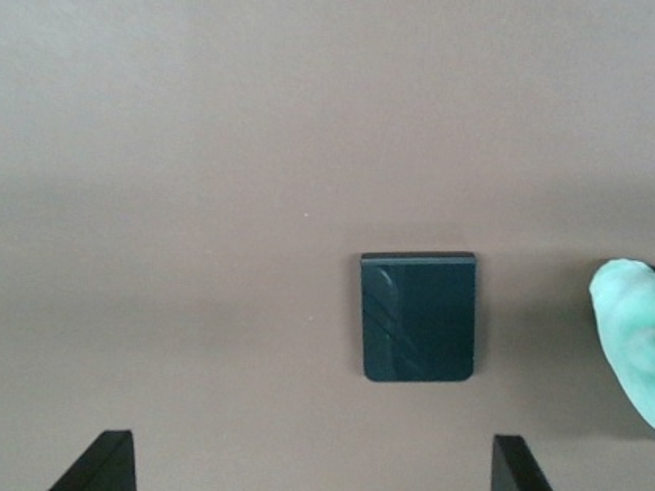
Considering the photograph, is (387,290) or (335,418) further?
(335,418)

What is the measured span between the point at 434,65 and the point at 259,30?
0.345ft

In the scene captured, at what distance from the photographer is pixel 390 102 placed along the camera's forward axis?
36.1 cm

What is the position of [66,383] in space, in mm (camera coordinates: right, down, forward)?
(-180, 96, 432)

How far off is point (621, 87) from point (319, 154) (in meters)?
0.18

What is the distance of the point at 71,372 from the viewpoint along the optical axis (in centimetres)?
42.9

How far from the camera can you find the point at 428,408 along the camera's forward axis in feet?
1.35

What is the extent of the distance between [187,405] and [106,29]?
251 mm

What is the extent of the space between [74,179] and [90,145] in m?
0.03

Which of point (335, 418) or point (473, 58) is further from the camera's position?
point (335, 418)

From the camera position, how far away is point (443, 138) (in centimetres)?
36.4

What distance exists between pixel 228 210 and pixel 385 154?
10.5 centimetres

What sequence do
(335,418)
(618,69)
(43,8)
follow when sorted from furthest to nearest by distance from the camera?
(335,418)
(43,8)
(618,69)

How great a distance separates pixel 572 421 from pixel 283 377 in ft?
0.65

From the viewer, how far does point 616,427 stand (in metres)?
0.40

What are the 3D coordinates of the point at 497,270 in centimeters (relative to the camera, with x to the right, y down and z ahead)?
(10.8, 1.6, 38.3)

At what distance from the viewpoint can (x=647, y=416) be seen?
345mm

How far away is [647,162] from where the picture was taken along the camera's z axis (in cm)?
35.5

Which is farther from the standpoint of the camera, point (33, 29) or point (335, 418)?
point (335, 418)

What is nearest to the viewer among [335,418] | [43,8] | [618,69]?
[618,69]

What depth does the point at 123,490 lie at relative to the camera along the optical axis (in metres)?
0.15

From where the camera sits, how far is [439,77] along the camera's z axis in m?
0.35

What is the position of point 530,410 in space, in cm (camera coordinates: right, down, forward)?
(13.7, 11.1, 40.5)
